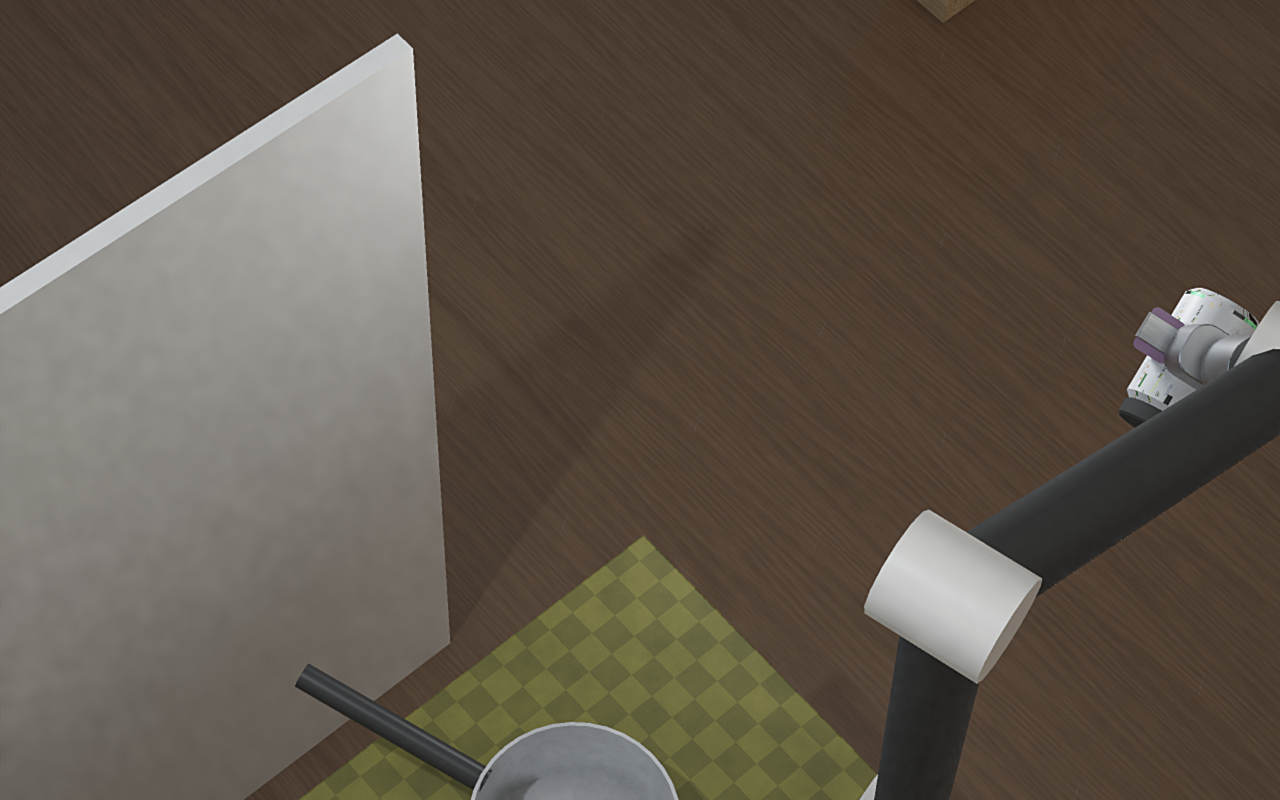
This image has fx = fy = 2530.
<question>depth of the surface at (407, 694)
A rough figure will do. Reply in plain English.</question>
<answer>3.0 m or so.</answer>
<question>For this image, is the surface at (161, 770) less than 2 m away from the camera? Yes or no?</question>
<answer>no</answer>
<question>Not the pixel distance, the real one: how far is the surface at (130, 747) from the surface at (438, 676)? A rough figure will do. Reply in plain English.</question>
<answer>Estimated: 0.5 m.</answer>
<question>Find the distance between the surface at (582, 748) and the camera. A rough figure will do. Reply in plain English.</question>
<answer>I'd say 2.1 m.</answer>
